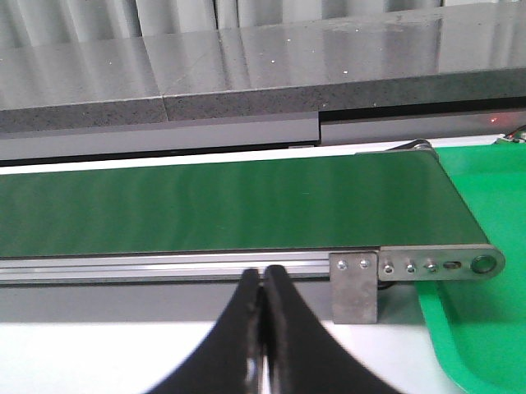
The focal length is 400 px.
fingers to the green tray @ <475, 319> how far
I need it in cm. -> 25.2cm
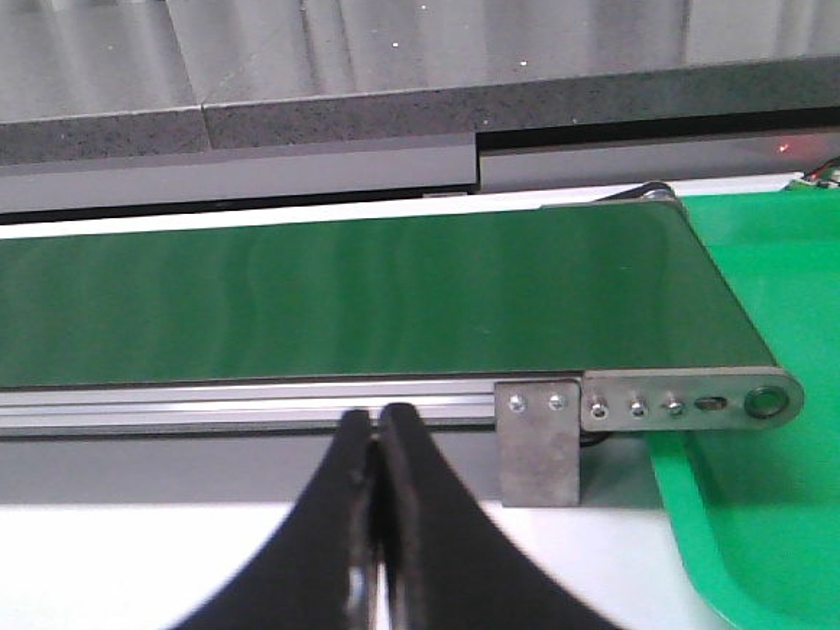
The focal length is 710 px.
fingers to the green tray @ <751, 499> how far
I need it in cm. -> 25.2cm
